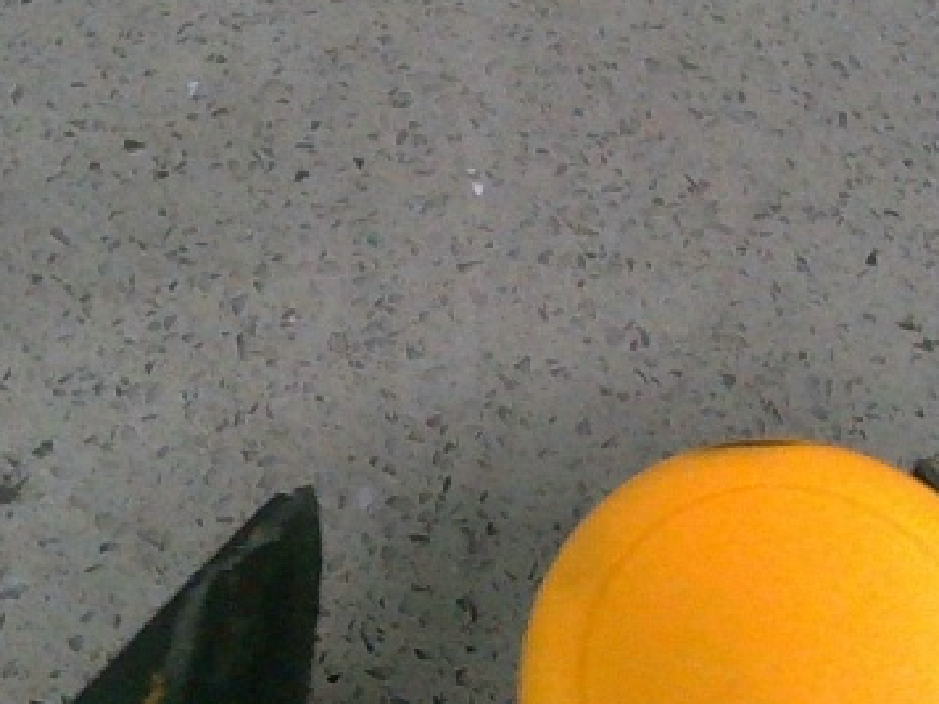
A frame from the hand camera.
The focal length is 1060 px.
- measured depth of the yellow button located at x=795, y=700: 2.7 inches
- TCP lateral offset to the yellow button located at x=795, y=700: 0.4 inches right
